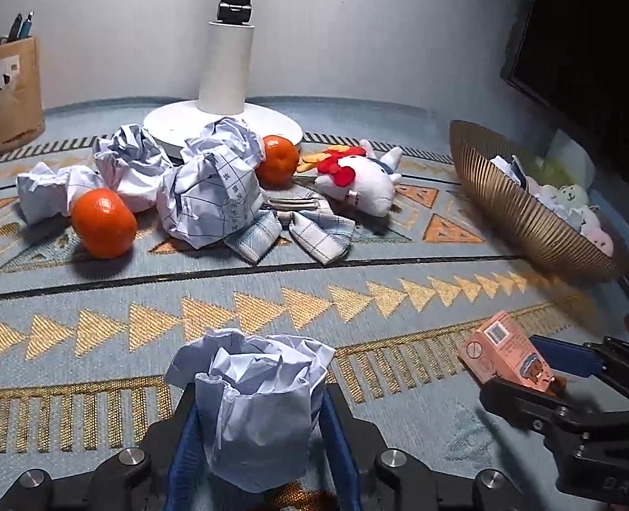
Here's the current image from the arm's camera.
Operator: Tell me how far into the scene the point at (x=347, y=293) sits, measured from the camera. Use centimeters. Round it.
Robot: About 20cm.
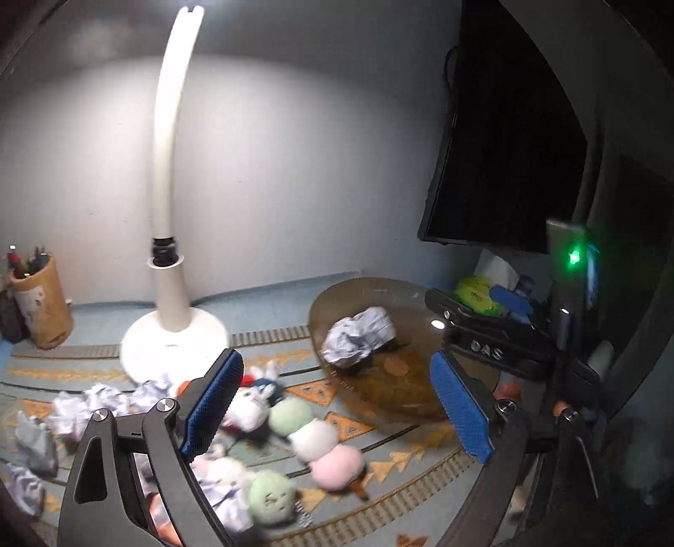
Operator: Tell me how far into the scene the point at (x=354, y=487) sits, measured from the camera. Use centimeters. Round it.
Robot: About 18cm.
